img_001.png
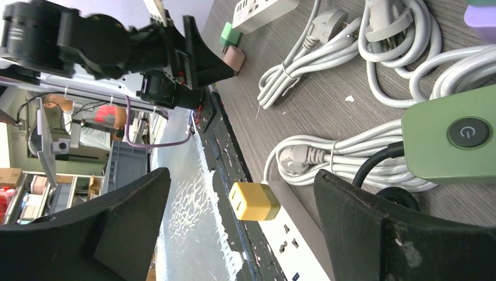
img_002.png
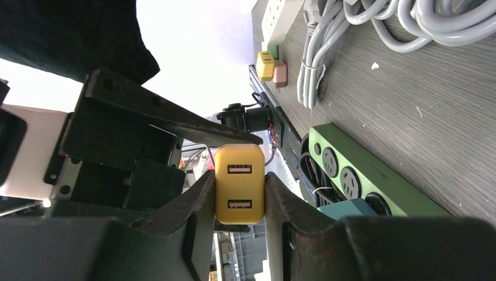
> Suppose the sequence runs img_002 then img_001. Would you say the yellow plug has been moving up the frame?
no
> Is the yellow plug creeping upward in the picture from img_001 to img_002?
yes
